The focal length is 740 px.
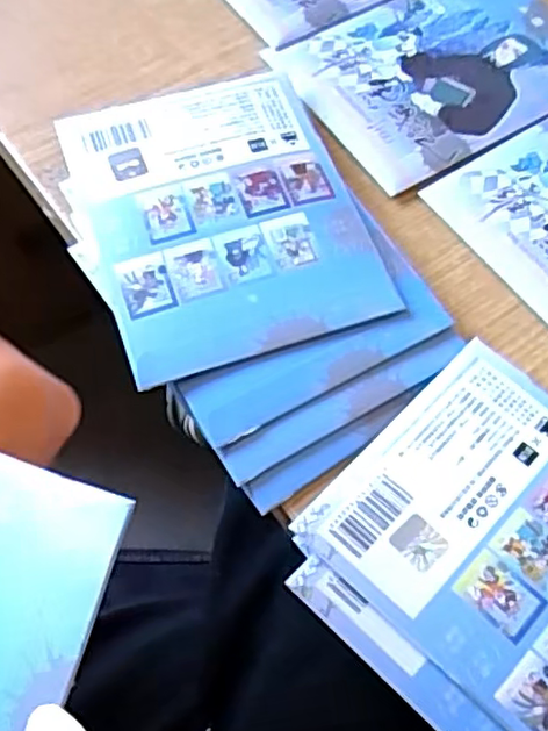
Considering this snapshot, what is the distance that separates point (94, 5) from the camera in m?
0.396

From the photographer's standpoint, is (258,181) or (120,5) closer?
(258,181)

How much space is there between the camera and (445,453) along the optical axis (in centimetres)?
26.4

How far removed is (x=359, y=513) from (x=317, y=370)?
2.34 inches

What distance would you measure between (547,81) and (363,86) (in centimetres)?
9.0

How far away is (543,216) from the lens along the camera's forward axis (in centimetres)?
32.3

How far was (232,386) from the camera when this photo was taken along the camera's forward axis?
28.1 centimetres

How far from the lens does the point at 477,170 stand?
13.33 inches

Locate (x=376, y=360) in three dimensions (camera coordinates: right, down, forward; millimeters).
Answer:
(41, -1, 287)

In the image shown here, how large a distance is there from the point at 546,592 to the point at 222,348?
14.6cm

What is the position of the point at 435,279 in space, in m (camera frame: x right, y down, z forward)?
(0.070, -0.036, 0.316)

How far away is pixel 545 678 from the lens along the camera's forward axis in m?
0.225

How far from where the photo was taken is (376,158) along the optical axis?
0.341 metres

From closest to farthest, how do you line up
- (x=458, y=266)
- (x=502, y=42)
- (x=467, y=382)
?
(x=467, y=382)
(x=458, y=266)
(x=502, y=42)

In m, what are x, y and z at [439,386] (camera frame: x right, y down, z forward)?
(0.064, 0.008, 0.280)

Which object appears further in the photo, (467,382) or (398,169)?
(398,169)

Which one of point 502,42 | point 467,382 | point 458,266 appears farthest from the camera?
point 502,42

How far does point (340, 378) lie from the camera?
283mm

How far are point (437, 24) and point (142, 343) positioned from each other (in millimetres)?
231

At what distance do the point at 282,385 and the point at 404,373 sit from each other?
0.048 m

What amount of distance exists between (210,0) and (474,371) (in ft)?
0.819

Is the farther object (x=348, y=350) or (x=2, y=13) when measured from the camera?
(x=2, y=13)

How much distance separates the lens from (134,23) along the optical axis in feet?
1.283
